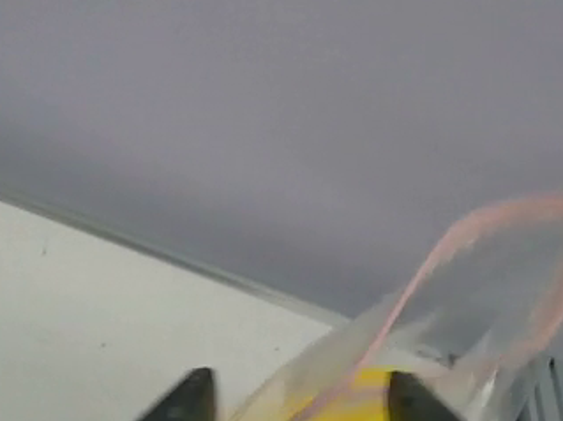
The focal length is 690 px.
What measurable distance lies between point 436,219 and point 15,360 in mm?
433

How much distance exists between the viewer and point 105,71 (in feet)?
2.299

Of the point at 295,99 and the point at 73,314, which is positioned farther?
the point at 295,99

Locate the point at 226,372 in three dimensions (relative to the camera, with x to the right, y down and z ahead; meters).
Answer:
(-0.050, 0.149, 0.619)

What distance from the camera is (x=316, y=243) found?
2.519 ft

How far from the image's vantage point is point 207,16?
2.153 feet

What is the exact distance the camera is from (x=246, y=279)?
2.556ft

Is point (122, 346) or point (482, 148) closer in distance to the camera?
point (122, 346)

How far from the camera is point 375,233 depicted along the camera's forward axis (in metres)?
0.749

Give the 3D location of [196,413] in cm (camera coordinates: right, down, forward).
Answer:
(-1.5, 3.6, 12.0)

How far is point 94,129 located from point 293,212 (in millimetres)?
224

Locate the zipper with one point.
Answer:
(542,203)

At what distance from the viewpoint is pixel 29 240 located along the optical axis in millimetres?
670

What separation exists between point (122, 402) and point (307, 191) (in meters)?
0.297

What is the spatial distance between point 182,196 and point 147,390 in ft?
0.823

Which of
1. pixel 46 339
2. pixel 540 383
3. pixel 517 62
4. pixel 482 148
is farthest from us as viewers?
pixel 540 383

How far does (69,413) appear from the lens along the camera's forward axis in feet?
1.743

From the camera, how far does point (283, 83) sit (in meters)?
0.678
